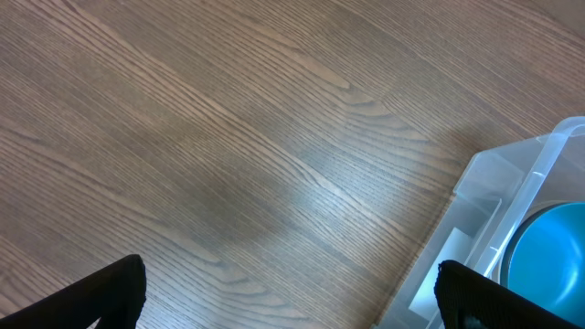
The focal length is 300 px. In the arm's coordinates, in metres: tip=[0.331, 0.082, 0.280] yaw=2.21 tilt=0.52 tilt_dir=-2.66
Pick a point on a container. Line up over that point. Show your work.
Container: at (523, 176)
Going straight down, the gripper lands at: (271, 204)
Gap right in the image ~ 0.240 m
Gap up in the image ~ 0.037 m
Image right, in the arm's axes = (cos(yaw), sin(yaw)) = (cos(2.21), sin(2.21)) = (-0.597, 0.803)
Image up, in the arm's axes = (-sin(yaw), cos(yaw)) = (-0.803, -0.597)
Move = gap right * image right + gap up * image up = 0.240 * (-0.597, 0.803) + 0.037 * (-0.803, -0.597) = (-0.173, 0.171) m
New position = tip + move = (0.331, 0.082) + (-0.173, 0.171) = (0.158, 0.253) m
Distance to move = sqrt((-0.173)**2 + 0.171**2) = 0.243 m
Already lined up (within 0.02 m)? 0.243 >= 0.02, so no
